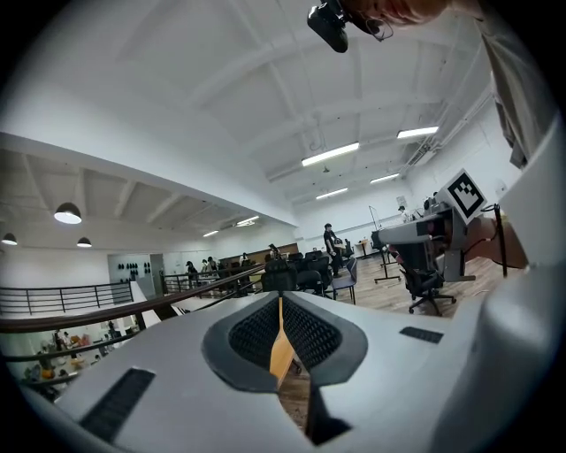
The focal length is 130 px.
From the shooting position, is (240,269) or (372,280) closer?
(372,280)

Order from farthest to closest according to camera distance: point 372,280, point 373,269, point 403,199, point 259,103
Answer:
point 403,199
point 373,269
point 372,280
point 259,103

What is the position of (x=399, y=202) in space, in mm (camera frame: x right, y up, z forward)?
(5244, 1078, 4758)

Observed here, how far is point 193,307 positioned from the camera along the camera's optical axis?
3622 millimetres

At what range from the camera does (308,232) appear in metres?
5.75

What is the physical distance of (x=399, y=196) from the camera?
4768 millimetres

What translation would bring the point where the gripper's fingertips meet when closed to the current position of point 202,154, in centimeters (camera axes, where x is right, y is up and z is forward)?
(-114.6, 108.5, 149.7)

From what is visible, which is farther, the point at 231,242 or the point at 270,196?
the point at 231,242

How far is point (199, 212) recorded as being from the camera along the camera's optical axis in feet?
16.43

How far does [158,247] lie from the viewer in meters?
4.81

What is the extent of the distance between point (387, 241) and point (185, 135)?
7.327ft

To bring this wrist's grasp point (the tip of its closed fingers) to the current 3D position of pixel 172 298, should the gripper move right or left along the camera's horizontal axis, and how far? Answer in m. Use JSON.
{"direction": "left", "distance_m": 1.009}

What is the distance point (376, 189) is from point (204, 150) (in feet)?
20.98

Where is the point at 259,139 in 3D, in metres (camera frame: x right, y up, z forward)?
(-0.490, 1.936, 2.634)

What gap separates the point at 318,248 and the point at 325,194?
2.27 metres

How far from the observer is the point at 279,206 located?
13.732 ft

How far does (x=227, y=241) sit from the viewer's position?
6368 mm

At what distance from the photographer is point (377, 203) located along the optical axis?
5.07 m

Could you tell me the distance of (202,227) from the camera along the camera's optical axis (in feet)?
20.53

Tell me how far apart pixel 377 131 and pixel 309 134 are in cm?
197.1

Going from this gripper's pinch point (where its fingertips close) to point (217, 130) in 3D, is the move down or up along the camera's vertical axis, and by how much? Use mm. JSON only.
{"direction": "up", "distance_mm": 1823}

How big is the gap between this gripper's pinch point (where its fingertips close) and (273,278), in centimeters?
163.1

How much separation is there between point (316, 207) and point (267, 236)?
2528 mm

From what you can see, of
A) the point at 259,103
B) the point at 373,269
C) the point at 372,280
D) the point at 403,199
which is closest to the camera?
the point at 259,103

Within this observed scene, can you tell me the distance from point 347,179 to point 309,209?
205.5 centimetres

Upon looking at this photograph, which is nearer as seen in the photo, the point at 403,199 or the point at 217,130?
the point at 217,130

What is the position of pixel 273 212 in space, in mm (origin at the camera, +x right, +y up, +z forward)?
(-218, 371, 3627)
